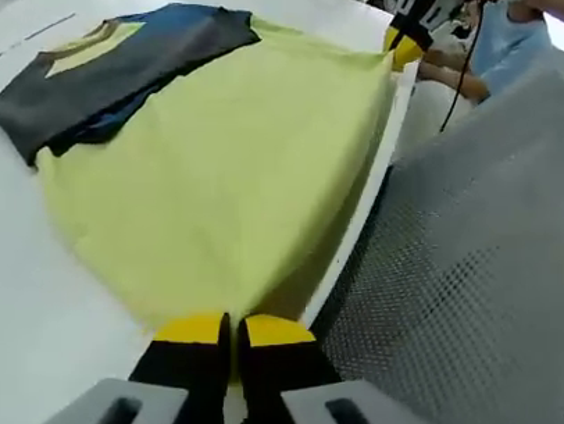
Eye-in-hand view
Operator: Estimate how far from the lens the surface at x=103, y=36 is. In centimeters, please. A rough figure will do. Don't use digits.
Robot: Twenty-eight centimetres
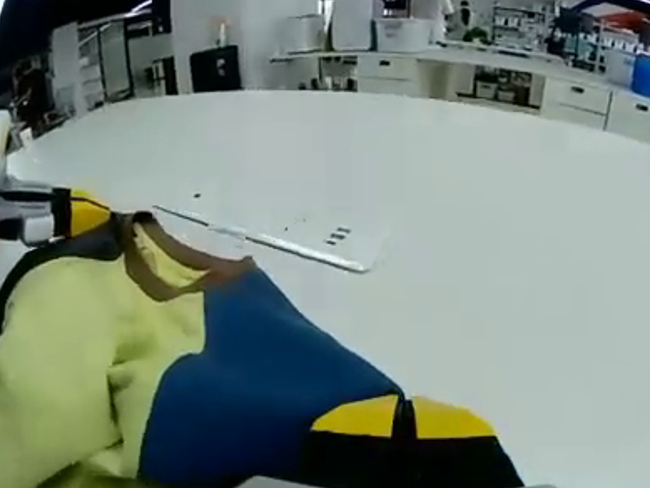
Operator: Estimate how far from the lens the surface at x=306, y=82 is. In centimeters, please. A rough figure will do. Don't use digits.
Robot: Two hundred eighty centimetres
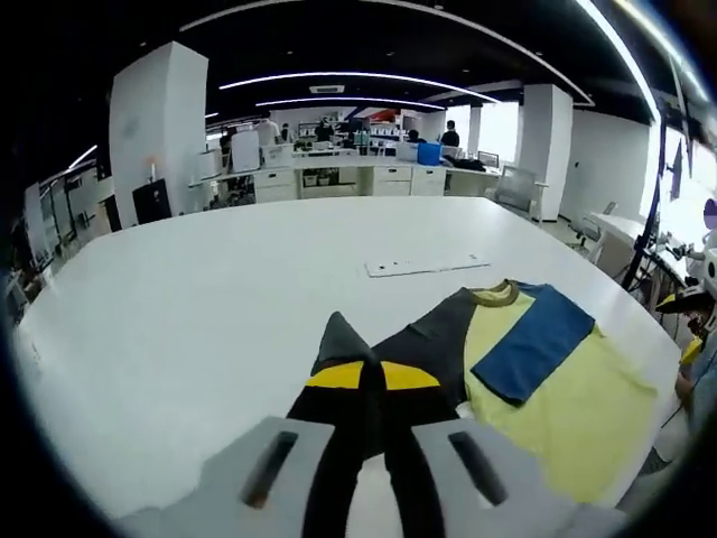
Operator: Estimate how far from the lens the surface at x=480, y=261 is. In centimeters, please. A rough figure will do. Don't use digits.
Robot: Fifty-one centimetres
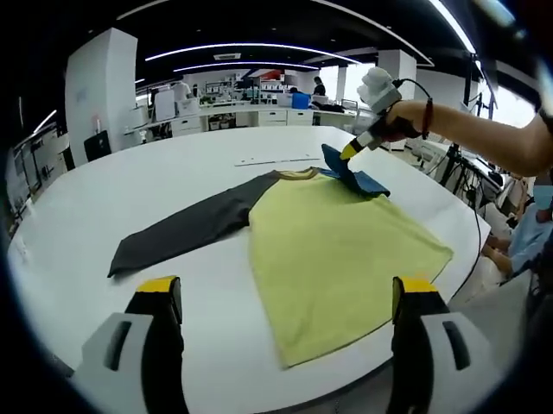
Operator: Estimate how far from the lens the surface at x=213, y=262 is. In centimeters, please. A rough figure will do. Don't use digits.
Robot: Twenty-five centimetres
